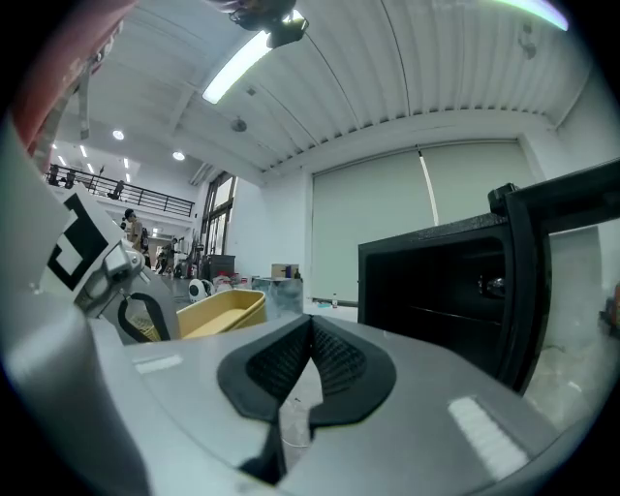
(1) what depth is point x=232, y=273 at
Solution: Roughly 2.43 m.
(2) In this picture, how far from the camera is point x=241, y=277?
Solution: Roughly 2.24 m.
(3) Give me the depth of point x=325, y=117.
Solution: Roughly 1.57 m.
